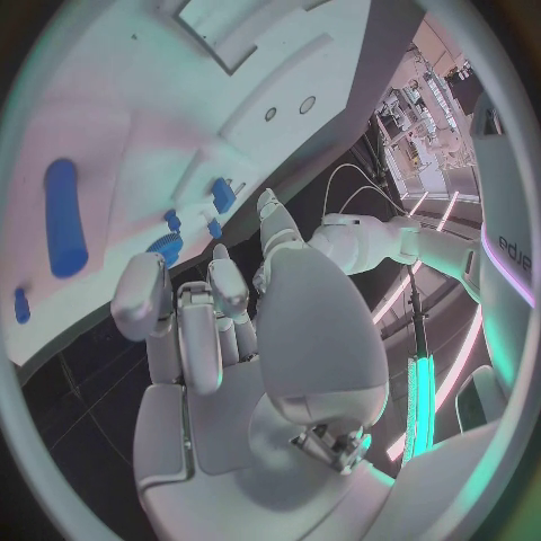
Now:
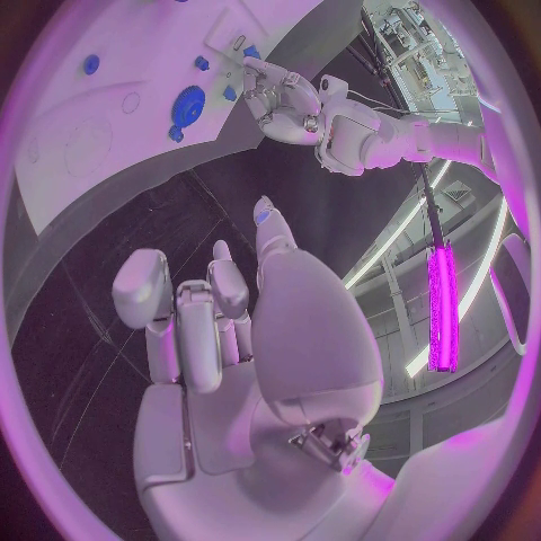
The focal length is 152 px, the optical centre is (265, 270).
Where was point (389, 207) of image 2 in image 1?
[375, 297]
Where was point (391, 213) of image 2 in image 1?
[377, 302]
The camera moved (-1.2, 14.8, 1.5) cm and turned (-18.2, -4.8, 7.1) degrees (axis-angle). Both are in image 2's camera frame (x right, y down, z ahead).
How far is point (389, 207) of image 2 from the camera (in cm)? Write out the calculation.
In image 1: (375, 297)
Lens distortion: too large to triangulate
Depth by eye ≈ 101.9 cm
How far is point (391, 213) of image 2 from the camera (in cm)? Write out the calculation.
In image 1: (377, 302)
Lens distortion: too large to triangulate
Depth by eye ≈ 103.2 cm
